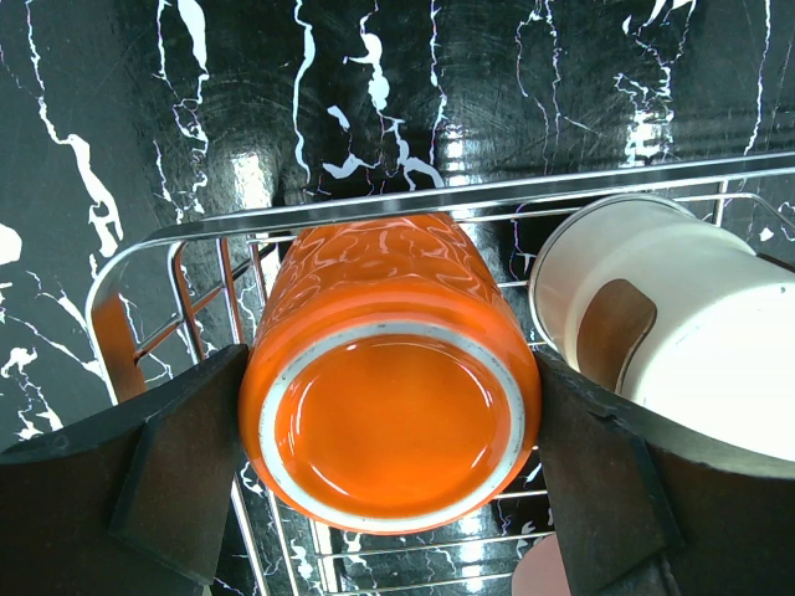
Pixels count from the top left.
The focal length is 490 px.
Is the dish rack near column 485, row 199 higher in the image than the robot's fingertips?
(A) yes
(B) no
A
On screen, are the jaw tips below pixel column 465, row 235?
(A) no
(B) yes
B
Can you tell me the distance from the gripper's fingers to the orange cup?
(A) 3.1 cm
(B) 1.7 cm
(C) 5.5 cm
A
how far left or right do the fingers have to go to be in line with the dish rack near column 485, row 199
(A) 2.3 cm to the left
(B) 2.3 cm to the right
B
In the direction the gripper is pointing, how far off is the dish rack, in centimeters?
1.5 cm.
